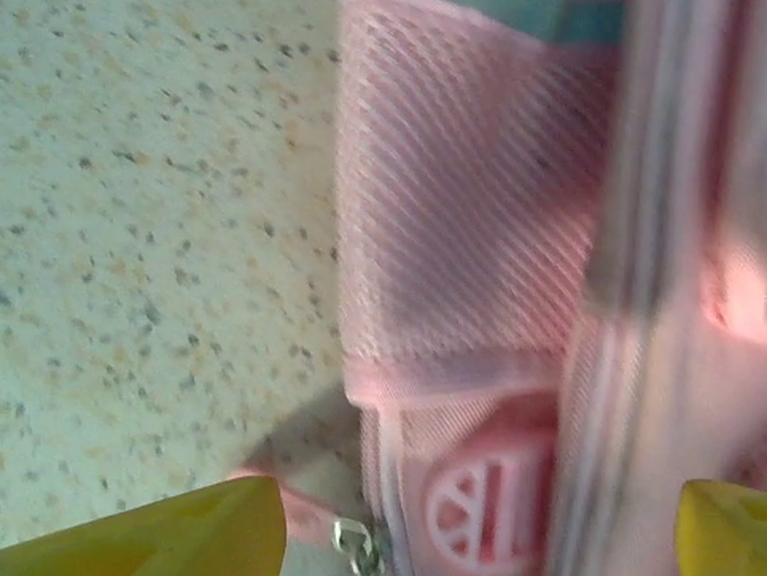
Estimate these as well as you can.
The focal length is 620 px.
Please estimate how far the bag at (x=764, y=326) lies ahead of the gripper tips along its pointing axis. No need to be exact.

It's 4 centimetres.

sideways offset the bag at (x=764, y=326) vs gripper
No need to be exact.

That's 6 centimetres to the right.

